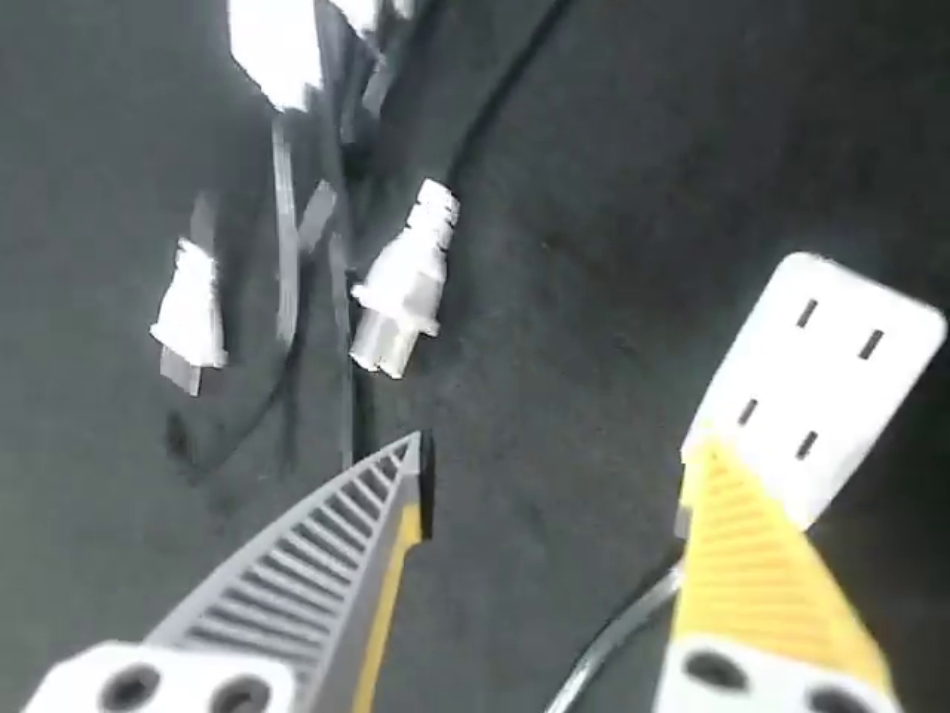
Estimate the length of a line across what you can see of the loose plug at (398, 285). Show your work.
True size ≈ 5.9 cm
Opposite edges: (384, 373), (412, 205)
Size in pixels = √((412 − 384)² + (373 − 205)²) = 170 px
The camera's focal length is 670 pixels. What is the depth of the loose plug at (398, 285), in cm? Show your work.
Depth = focal length × true size ÷ size in pixels = 670 × 5.9 ÷ 170 = 23.3 cm
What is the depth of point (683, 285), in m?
0.18
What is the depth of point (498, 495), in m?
0.21
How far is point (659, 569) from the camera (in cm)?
18.0
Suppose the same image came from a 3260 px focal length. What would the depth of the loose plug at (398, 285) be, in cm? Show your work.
Depth = focal length × true size ÷ size in pixels = 3260 × 5.9 ÷ 170 = 113.1 cm
